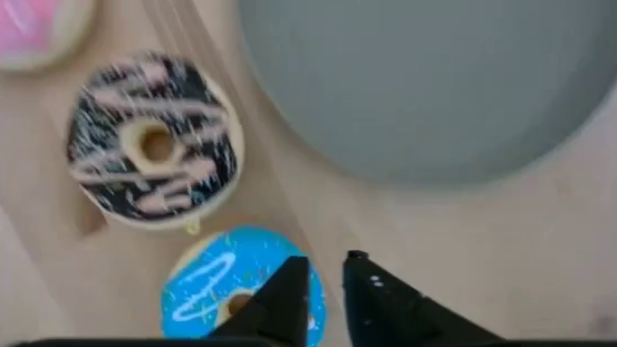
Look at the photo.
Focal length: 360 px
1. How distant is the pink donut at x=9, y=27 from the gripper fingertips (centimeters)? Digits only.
17.7
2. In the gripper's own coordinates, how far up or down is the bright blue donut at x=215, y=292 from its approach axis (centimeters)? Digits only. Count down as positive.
4.6
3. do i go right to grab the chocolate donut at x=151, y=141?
no
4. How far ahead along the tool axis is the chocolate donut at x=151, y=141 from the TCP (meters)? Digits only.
0.090
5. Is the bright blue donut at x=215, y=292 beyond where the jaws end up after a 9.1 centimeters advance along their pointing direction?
no
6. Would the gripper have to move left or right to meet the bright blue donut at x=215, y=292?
left
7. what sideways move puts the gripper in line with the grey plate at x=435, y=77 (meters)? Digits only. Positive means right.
0.068
